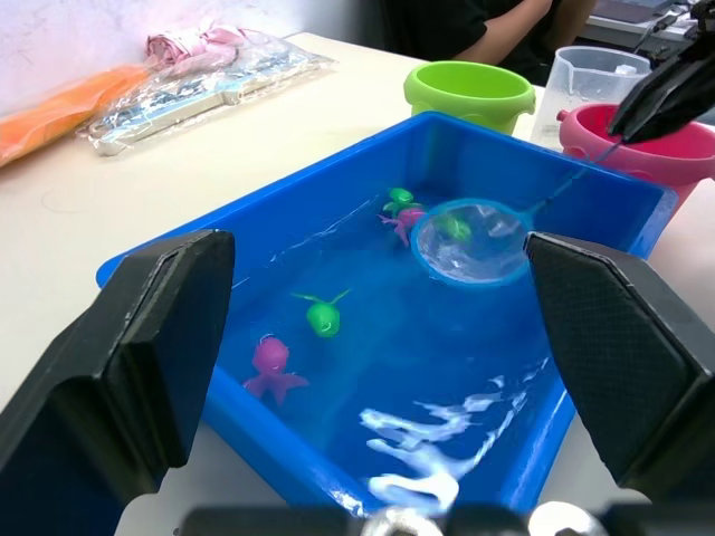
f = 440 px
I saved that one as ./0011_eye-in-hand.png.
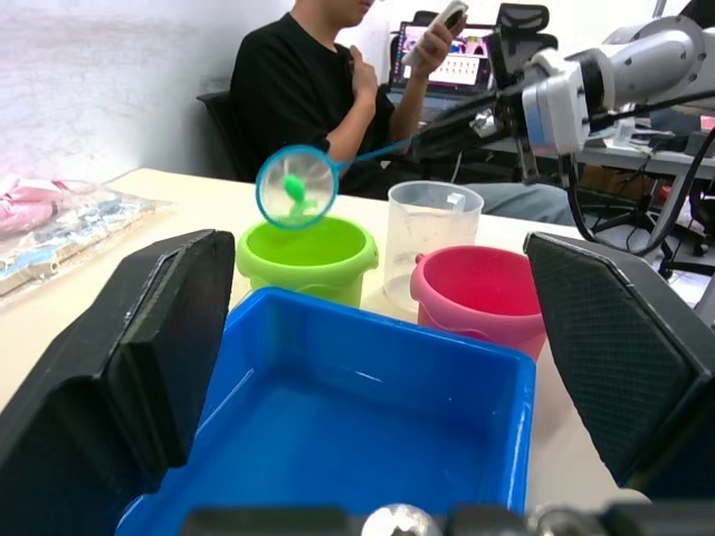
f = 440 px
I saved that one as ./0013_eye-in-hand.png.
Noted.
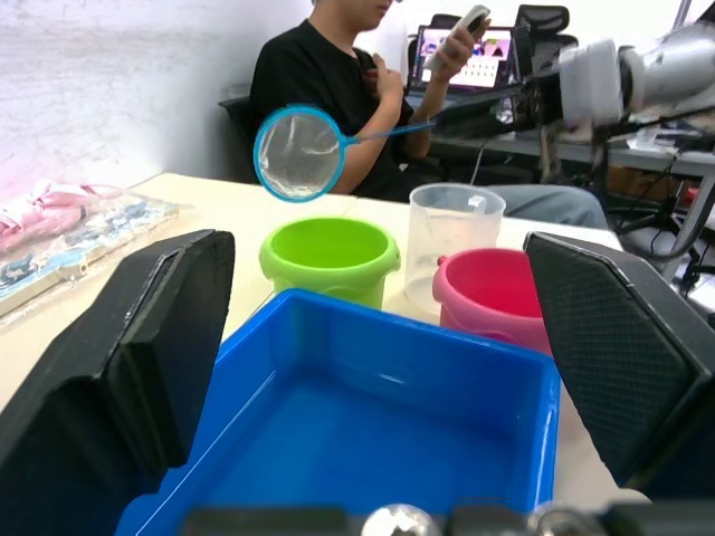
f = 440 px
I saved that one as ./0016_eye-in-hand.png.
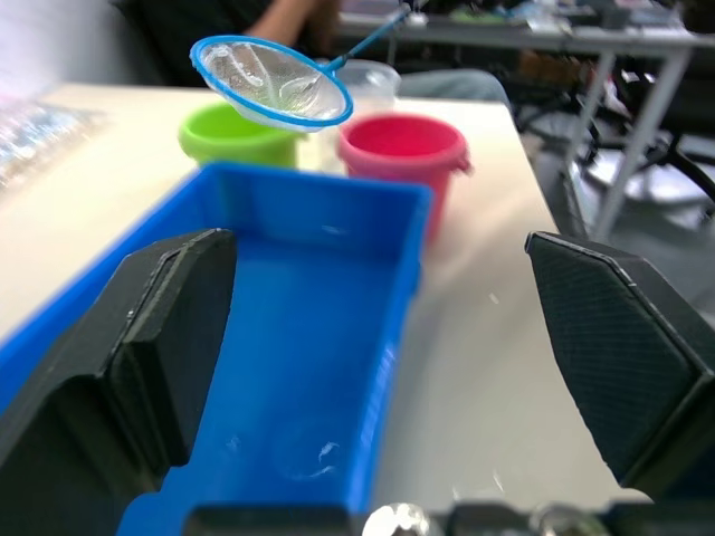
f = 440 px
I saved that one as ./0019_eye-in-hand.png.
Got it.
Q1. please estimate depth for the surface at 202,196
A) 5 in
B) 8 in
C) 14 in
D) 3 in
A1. C)

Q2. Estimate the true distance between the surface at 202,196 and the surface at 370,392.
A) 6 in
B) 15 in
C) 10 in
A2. C)

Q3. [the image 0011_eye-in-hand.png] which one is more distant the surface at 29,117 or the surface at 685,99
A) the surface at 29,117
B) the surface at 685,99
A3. A)

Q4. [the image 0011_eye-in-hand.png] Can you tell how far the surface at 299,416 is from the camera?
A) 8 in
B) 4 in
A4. A)

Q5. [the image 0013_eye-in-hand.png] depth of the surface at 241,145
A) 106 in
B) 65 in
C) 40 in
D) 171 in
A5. C)

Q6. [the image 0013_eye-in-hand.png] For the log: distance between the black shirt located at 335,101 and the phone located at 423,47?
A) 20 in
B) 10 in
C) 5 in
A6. B)

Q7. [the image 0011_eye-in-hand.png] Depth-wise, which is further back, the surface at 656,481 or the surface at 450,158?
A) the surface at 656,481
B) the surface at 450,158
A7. B)

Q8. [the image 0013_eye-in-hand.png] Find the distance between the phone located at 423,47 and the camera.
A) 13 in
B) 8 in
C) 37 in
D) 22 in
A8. C)

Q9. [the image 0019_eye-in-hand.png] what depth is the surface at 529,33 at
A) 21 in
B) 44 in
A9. B)

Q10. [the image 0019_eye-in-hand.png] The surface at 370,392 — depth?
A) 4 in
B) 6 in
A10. B)

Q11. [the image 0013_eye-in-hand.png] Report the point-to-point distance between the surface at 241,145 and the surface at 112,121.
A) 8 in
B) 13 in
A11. B)

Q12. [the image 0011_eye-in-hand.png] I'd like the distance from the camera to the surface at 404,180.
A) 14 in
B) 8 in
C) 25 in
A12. A)

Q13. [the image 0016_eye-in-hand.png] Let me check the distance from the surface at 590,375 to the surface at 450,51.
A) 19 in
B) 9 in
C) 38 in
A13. C)

